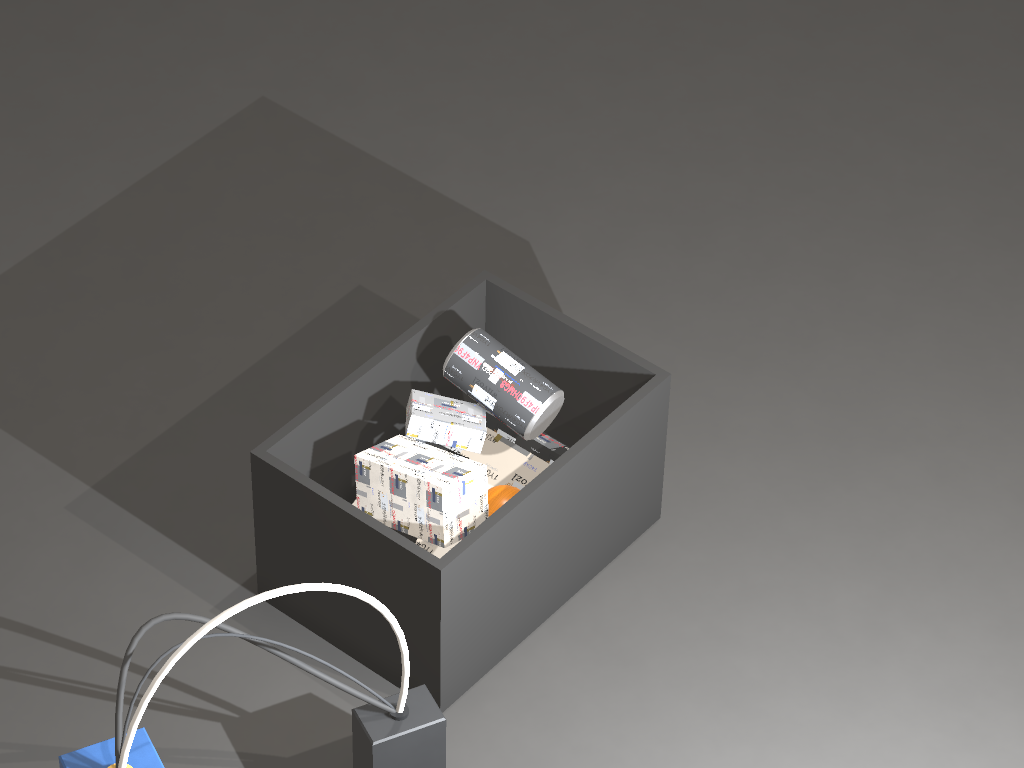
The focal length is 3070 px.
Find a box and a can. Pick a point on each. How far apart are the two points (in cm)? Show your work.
Box: at (422, 490), depth ≈ 314.6 cm
Can: at (503, 384), depth ≈ 326.3 cm
Offset across the image ≈ 13.7 cm
Depth offset = 326.3 − 314.6 = 11.7 cm
Total distance = √(offset across the image² + depth offset²) = √(13.7² + 11.7²) = 18.0 cm
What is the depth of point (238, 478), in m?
3.466
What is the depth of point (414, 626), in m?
3.156
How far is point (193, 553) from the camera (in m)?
3.380
